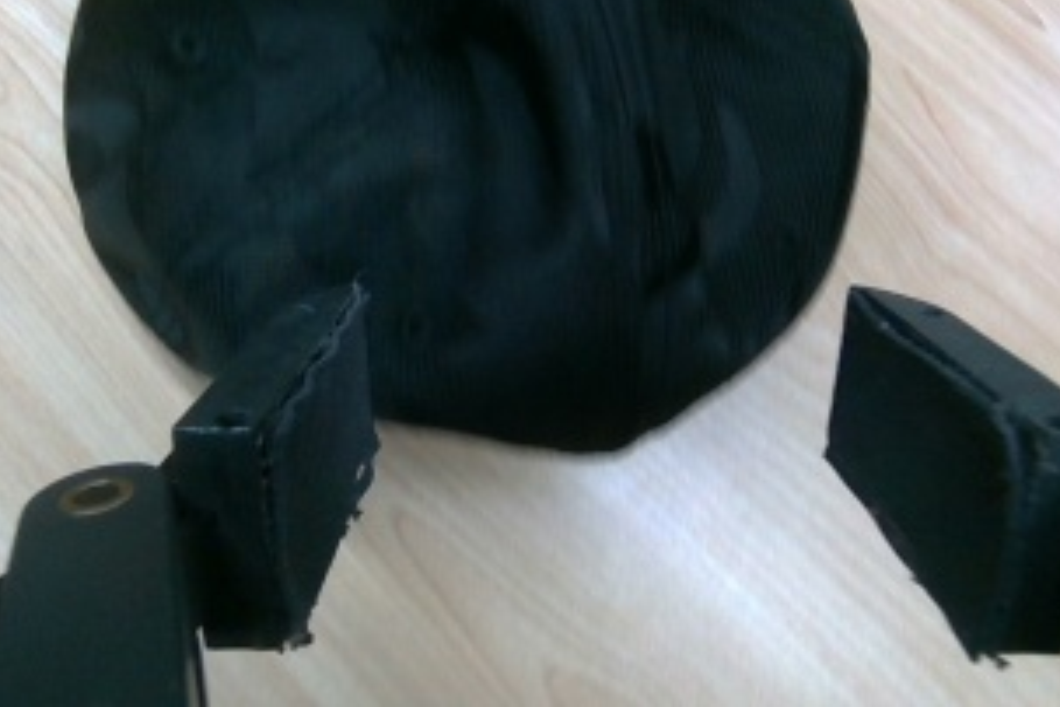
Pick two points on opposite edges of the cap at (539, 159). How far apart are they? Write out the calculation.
Real size ≈ 15.9 cm
Edges: (68, 159), (858, 159)
Size in the image = 858 - 68 = 790 px
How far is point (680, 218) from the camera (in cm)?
12.9
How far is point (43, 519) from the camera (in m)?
0.062
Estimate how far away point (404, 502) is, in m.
0.220
